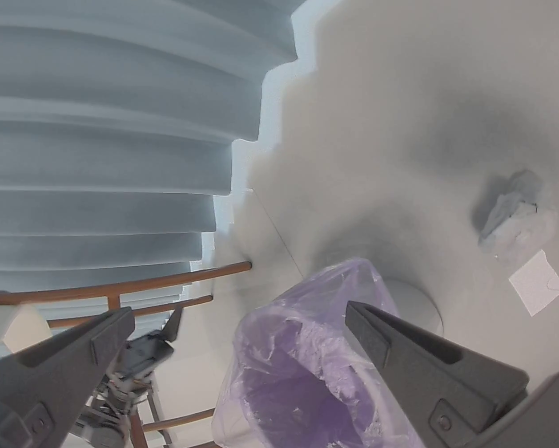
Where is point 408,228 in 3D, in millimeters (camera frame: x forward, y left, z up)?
(349, -207, -10)

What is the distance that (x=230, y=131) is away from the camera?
1.678 feet

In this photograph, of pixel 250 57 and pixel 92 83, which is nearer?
pixel 92 83

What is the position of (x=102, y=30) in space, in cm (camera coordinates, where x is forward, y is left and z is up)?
(25.4, 32.0, 35.8)

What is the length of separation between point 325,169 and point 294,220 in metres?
0.14

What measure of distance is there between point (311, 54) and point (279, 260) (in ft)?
1.66

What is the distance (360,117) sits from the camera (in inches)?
15.38

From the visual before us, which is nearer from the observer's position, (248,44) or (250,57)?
(248,44)

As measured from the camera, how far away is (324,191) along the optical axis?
18.55 inches

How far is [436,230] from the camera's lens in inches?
12.42

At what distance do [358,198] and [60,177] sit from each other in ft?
2.10

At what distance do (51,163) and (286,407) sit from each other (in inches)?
25.19

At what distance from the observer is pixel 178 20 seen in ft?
0.94

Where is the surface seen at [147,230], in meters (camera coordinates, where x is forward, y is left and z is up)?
(0.637, 0.406, -0.027)

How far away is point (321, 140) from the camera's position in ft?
1.53

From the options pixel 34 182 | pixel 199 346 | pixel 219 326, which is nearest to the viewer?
pixel 34 182

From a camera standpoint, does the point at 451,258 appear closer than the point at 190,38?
Yes

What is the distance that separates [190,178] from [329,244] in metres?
0.40

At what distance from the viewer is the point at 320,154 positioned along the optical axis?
1.545 feet

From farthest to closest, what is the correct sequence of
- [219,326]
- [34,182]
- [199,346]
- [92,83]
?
[199,346] > [219,326] > [34,182] > [92,83]

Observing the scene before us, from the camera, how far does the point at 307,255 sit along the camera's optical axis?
0.52m

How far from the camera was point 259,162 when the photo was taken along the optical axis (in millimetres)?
629

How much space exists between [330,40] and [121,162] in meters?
0.56
